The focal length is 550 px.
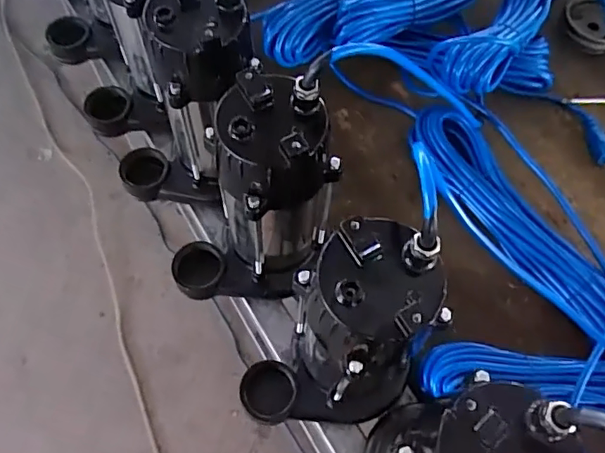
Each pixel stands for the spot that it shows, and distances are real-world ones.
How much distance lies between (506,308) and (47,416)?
1169 mm

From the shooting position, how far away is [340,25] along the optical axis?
2.109 ft

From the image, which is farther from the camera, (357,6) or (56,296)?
(56,296)

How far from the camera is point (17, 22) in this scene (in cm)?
195.8

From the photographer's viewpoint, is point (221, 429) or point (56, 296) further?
point (56, 296)

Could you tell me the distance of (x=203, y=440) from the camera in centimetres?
128.9

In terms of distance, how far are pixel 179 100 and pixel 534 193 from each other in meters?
0.422

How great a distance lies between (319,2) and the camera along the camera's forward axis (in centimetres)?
67.0

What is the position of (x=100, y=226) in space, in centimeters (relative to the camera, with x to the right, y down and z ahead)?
(-57.4, -0.1, 155.1)

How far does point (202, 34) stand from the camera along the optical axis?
43.8 centimetres

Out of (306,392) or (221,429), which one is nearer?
(306,392)

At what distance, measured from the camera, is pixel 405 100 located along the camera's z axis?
740 mm

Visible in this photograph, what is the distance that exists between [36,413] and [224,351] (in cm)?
47.3

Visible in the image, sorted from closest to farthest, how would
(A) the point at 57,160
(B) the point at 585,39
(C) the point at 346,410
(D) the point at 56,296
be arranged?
(C) the point at 346,410 < (B) the point at 585,39 < (D) the point at 56,296 < (A) the point at 57,160

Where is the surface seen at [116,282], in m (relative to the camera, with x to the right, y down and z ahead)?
(-0.500, 0.150, 1.468)

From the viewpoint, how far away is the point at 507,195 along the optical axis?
613mm

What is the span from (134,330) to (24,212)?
1.569ft

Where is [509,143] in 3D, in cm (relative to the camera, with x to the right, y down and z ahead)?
(24.4, -9.7, 64.3)

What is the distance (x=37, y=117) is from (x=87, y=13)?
1318 millimetres

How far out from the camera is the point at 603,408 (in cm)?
50.0

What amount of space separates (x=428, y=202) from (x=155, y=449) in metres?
1.167

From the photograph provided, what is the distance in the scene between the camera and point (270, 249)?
1.817ft

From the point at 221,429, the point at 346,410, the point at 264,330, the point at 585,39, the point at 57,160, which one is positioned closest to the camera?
the point at 346,410
